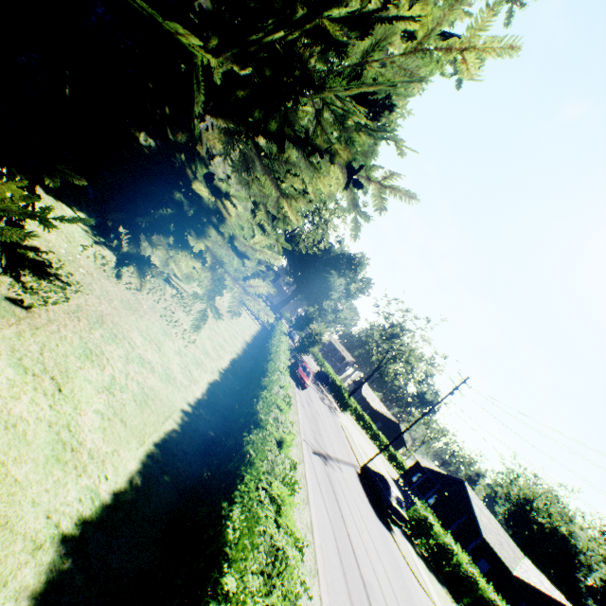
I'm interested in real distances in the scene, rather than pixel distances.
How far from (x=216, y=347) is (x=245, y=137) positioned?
1032 cm

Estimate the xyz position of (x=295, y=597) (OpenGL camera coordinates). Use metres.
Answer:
(-0.08, -3.32, -3.42)

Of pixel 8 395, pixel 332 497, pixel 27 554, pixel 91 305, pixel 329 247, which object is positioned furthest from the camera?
pixel 329 247

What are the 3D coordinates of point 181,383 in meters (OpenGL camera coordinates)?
(-3.45, -2.30, -8.59)

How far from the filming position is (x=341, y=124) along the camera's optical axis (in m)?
4.75

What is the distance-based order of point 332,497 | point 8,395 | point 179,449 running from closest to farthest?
1. point 8,395
2. point 179,449
3. point 332,497

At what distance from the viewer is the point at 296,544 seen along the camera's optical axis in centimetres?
412

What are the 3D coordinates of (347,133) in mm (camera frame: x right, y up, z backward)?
(698, 2695, -4805)

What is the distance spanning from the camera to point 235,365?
14547 millimetres

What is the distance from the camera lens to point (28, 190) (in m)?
4.93

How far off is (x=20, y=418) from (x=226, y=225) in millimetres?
3913

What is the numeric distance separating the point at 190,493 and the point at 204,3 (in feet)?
25.5

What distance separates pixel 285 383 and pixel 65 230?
8.83 meters

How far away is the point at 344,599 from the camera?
8.10 m

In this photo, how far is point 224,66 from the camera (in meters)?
3.38

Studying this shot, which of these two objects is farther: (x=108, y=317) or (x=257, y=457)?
(x=108, y=317)

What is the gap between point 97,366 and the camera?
6062mm

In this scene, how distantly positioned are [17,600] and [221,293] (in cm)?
574

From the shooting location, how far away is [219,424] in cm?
887

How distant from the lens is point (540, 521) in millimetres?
52812

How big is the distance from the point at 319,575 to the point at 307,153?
9.82 meters

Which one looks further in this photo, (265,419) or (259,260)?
(259,260)

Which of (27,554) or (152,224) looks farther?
(152,224)
